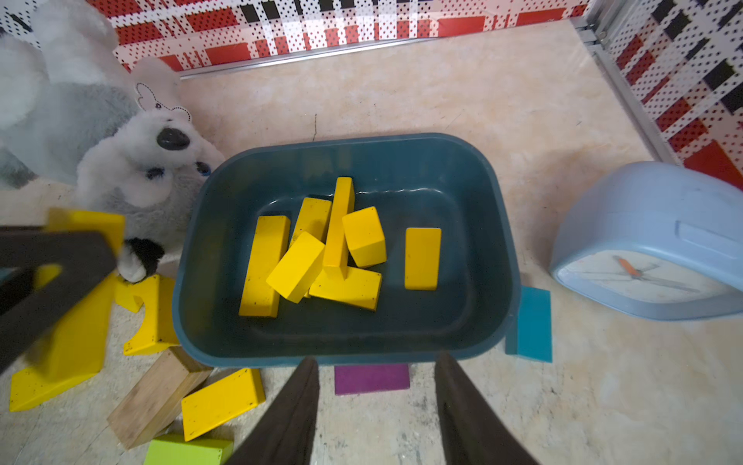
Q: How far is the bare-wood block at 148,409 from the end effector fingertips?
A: The Euclidean distance from the gripper fingertips to the bare-wood block at 148,409 is 21.1 centimetres.
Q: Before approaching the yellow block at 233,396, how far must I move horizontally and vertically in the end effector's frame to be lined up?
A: To center the yellow block at 233,396 on the tool axis, the gripper moves 11.3 centimetres left and 11.6 centimetres down.
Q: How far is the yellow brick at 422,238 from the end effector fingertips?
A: The Euclidean distance from the gripper fingertips to the yellow brick at 422,238 is 13.7 centimetres.
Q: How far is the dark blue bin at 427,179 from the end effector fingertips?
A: The Euclidean distance from the gripper fingertips to the dark blue bin at 427,179 is 20.0 centimetres.
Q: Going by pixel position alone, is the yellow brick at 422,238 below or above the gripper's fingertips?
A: In the image, the yellow brick at 422,238 is above the gripper's fingertips.
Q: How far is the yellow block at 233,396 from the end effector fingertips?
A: The Euclidean distance from the gripper fingertips to the yellow block at 233,396 is 17.5 centimetres.
